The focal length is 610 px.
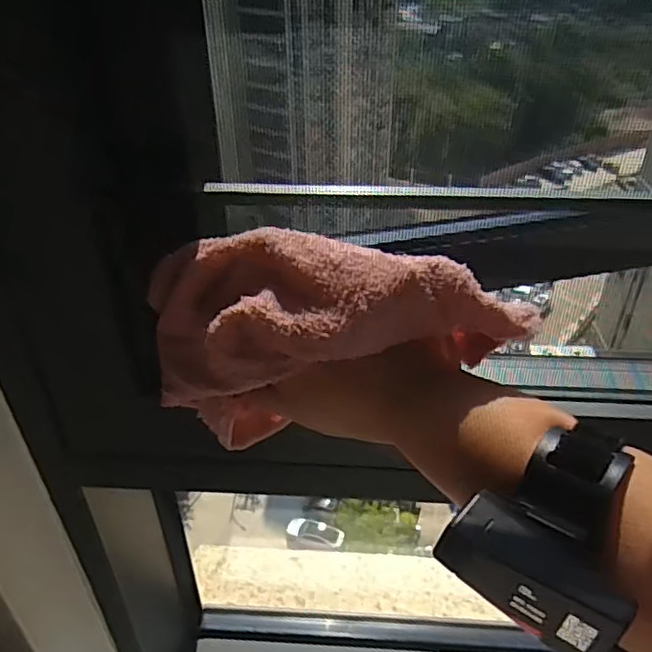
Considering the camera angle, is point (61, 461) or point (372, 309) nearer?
point (372, 309)

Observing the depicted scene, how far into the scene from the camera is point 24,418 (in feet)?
1.344

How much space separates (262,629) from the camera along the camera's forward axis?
2.342 feet

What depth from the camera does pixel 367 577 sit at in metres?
0.825

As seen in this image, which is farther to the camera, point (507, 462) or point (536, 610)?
point (507, 462)

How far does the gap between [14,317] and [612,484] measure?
34.3cm

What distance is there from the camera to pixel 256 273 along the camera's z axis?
1.038 feet

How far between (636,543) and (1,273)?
0.360m

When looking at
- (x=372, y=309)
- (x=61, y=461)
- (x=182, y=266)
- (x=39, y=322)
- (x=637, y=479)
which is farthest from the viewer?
(x=61, y=461)

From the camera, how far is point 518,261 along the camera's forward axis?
0.507 metres

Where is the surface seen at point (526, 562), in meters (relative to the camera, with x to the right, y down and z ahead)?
(0.079, 0.093, 0.238)

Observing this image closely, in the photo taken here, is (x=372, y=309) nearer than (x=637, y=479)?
No

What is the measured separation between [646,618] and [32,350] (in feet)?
1.184

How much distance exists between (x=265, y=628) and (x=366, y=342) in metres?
0.545

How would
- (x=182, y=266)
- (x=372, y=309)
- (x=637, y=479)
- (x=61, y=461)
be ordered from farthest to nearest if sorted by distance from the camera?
(x=61, y=461) > (x=182, y=266) > (x=372, y=309) > (x=637, y=479)

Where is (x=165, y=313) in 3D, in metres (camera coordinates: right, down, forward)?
(-0.090, -0.007, 0.339)

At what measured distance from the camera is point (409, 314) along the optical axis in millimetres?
299

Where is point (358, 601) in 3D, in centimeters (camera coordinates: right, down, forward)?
(4.2, 36.0, 79.0)

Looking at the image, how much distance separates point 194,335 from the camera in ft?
1.085

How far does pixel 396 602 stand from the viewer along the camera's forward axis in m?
0.795

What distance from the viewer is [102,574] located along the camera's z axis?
511mm

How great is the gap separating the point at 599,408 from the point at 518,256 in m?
0.170

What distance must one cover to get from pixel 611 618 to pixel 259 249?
0.736ft
